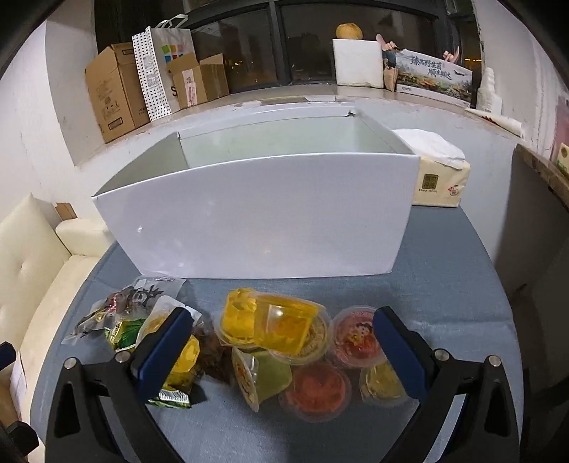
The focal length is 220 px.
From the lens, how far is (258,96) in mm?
449

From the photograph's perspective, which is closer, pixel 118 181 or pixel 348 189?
pixel 348 189

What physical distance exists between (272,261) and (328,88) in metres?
0.57

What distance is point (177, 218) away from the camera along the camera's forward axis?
16.1 cm

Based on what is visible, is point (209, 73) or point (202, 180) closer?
point (202, 180)

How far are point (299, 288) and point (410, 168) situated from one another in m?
0.14

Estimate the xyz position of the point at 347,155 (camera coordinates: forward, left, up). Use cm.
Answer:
(11.7, -4.0, 5.4)

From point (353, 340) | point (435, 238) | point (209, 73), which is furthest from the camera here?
point (209, 73)

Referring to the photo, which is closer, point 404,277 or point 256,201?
point 256,201

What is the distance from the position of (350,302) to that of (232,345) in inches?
4.13

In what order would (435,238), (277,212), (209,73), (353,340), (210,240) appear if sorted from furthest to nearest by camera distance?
(209,73), (435,238), (210,240), (277,212), (353,340)

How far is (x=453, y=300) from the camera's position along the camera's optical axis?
6.20 inches

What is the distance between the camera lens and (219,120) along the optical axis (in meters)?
0.28

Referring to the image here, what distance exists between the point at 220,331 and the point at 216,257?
0.219ft

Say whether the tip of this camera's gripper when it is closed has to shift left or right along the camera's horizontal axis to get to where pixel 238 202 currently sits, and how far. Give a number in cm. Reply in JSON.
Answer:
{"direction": "left", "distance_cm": 3.0}

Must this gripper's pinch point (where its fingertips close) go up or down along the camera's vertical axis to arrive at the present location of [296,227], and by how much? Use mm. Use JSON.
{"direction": "up", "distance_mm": 50}

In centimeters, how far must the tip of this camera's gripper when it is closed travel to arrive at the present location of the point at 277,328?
1.9

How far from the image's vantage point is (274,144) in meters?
0.31

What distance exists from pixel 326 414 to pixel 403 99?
0.52 metres

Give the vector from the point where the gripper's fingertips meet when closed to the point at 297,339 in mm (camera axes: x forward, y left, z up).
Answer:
(2, -10, -23)

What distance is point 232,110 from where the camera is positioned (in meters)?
0.37

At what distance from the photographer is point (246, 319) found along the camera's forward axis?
0.15 m

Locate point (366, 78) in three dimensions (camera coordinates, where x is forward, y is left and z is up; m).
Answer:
(0.524, -0.283, 0.554)

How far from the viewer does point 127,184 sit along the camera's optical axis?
204mm

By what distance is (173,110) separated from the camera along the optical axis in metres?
0.62

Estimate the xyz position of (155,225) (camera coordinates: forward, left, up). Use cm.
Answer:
(16.8, 10.9, 1.8)

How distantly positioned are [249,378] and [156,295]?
115 millimetres
